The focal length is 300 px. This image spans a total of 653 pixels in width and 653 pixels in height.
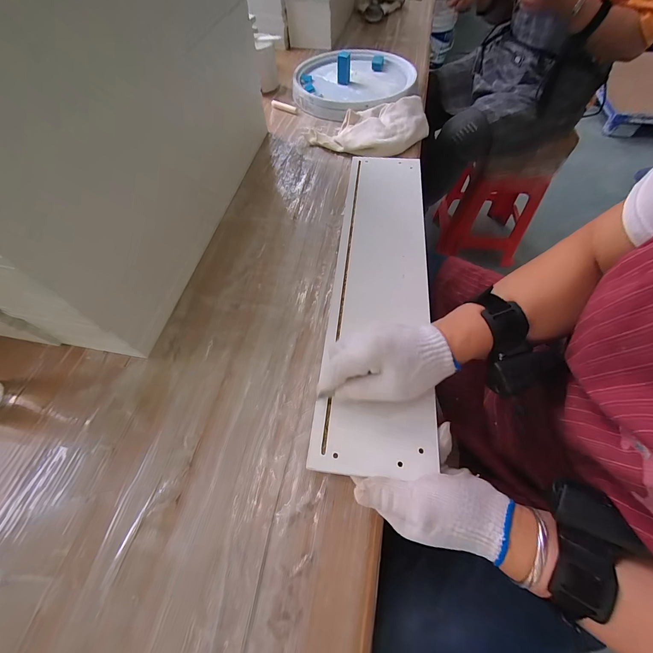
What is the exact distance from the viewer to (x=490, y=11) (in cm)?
102.7

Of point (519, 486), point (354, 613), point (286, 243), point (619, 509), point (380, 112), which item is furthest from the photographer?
point (380, 112)

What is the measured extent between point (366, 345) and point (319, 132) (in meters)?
0.596

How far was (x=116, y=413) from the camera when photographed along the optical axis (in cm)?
35.8

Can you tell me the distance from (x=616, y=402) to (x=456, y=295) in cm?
31.0

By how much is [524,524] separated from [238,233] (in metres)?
0.526

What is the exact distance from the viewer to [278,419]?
0.348 metres

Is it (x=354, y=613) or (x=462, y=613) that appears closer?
(x=354, y=613)

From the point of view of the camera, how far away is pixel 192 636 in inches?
10.28

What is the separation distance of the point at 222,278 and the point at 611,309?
446 mm

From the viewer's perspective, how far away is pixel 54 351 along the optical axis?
0.411 m

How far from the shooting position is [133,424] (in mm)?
352

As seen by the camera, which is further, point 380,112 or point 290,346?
point 380,112

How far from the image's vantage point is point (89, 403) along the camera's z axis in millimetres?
375

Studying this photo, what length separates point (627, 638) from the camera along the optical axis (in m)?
0.216

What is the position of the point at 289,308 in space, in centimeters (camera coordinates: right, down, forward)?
(-5.3, -2.6, 43.1)

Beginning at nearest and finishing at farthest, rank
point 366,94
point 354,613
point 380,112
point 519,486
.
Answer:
1. point 354,613
2. point 519,486
3. point 380,112
4. point 366,94

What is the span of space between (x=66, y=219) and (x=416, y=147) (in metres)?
0.805

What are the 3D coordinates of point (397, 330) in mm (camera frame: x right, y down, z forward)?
(71, 4, 296)

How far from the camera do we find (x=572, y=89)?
0.881 meters

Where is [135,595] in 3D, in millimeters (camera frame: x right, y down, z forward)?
(-177, 248, 275)

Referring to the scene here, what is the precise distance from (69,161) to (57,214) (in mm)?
121

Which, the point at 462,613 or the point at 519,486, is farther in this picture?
the point at 519,486
